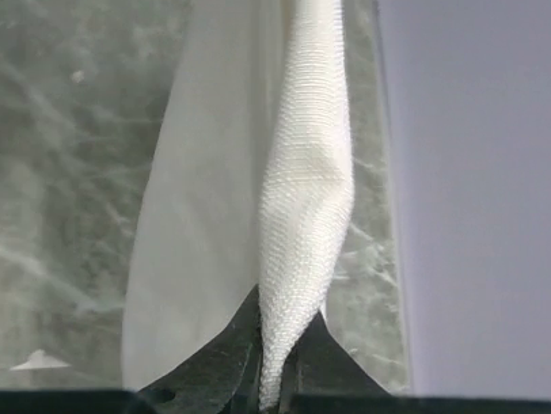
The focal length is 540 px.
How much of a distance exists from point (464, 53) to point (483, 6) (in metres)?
0.040

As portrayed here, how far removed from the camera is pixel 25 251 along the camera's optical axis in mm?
303

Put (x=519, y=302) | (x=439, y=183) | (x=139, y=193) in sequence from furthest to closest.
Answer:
(x=439, y=183) > (x=519, y=302) > (x=139, y=193)

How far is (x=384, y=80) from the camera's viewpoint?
524 millimetres

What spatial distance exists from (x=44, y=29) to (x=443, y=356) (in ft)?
1.225

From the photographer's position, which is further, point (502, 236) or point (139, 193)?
point (502, 236)

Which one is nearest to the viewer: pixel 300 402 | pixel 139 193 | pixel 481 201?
pixel 300 402

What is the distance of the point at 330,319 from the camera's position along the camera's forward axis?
409 millimetres

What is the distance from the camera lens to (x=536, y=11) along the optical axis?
1.303ft

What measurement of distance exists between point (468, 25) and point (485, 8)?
18mm

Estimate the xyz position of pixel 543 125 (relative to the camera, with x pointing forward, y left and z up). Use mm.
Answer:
(380, -195, 59)

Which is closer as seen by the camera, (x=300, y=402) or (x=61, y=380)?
(x=300, y=402)

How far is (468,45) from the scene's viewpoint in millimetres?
447

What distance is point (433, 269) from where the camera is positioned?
17.51 inches

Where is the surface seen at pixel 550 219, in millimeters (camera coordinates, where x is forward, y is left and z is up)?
(365, -193, -9)

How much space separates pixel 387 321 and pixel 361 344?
0.119ft

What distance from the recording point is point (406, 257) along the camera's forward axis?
0.471 metres

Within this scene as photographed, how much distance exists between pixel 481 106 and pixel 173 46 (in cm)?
24.6

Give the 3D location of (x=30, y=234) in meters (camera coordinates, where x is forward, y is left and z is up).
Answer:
(0.307, 0.138, -0.016)

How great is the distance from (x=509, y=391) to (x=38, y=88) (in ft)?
1.231

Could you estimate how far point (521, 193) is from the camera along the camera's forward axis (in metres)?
0.387

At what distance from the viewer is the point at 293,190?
5.28 inches

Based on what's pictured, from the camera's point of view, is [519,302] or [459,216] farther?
[459,216]
